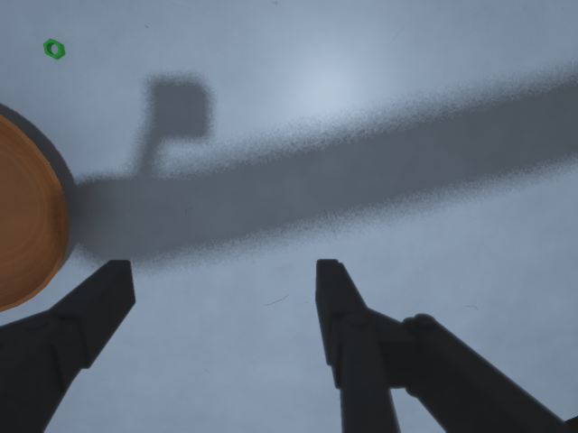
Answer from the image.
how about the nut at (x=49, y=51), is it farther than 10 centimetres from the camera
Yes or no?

Yes.

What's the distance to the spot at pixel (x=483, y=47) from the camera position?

Depth: 24.2 centimetres.

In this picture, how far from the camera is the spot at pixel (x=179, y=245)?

26.8 centimetres.

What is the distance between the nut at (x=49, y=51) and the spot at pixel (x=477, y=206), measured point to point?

Roughly 30.5 centimetres in a straight line.

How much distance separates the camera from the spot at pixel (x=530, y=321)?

It's about 30.8 centimetres away.

